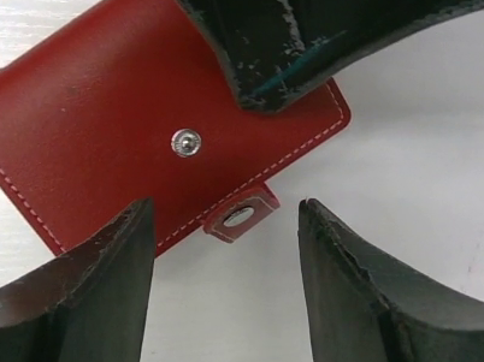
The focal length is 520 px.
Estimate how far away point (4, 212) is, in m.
0.174
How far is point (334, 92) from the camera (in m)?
0.170
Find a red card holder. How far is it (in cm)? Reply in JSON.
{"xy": [104, 124], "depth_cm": 15.6}
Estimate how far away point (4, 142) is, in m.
0.152
